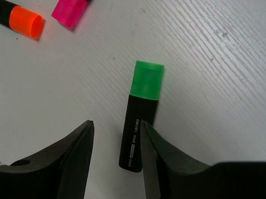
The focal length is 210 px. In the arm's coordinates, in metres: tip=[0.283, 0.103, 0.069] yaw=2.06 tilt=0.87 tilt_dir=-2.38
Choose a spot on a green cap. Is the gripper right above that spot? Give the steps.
Green cap: at (147, 80)
Where the gripper would land: (133, 117)
Error right in the picture ≈ 0.013 m
Error up in the picture ≈ 0.034 m
Picture right, in the arm's axes = (cos(yaw), sin(yaw)) = (cos(2.06), sin(2.06)) = (-0.470, 0.883)
Picture up, in the arm's axes = (-sin(yaw), cos(yaw)) = (-0.883, -0.470)
Move = error right × picture right + error up × picture up = 0.013 × (-0.470, 0.883) + 0.034 × (-0.883, -0.470) = (-0.036, -0.005) m
Goal = tip + move = (0.283, 0.103) + (-0.036, -0.005) = (0.247, 0.098) m
Distance to move = √((-0.036)² + (-0.005)²) = 0.036 m
Lined up (within 0.02 m)? 0.036 ≥ 0.02, so no
